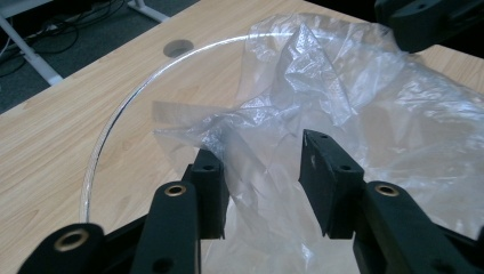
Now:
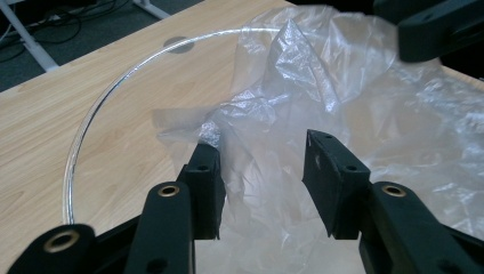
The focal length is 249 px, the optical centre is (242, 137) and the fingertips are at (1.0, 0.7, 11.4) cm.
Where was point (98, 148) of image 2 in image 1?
[108, 161]
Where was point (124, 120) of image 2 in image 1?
[131, 130]
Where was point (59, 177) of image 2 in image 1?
[72, 193]
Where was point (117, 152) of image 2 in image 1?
[126, 163]
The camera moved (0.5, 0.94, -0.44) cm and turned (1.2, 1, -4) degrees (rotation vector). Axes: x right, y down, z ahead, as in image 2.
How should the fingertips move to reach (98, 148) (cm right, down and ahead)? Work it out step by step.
Match in image 1: (108, 161)
Lens distortion: small
Corrected for the turn = (108, 161) rotated by (-1.2, -1, 4) degrees = (101, 157)
Shift in y = 157 − 148 = 9 px, too small to triangulate
Estimated depth ≈ 28.6 cm
Right of the camera ≈ -16.7 cm
Down from the camera ≈ 1.3 cm
Offset = (right, down, depth) − fingertips = (-16.7, 1.3, 28.6) − (1.0, 0.7, 11.4) = (-17.7, 0.6, 17.2) cm
Between the fingers? no
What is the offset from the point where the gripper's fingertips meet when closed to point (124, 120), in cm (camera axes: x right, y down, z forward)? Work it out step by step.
Match in image 1: (131, 130)
Lens distortion: small
Corrected for the turn = (131, 130) rotated by (-1.2, -1, 4) degrees = (126, 127)
Shift in y = 127 − 120 = 7 px, too small to triangulate
Estimated depth ≈ 31.2 cm
Right of the camera = (x − centre x) × depth ÷ focal length = (124 − 242) × 31.2 ÷ 249 = -14.8 cm
Down from the camera = (y − centre y) × depth ÷ focal length = (120 − 137) × 31.2 ÷ 249 = -2.1 cm
Offset = (right, down, depth) − fingertips = (-14.8, -2.1, 31.2) − (1.0, 0.7, 11.4) = (-15.8, -2.8, 19.8) cm
Between the fingers? no
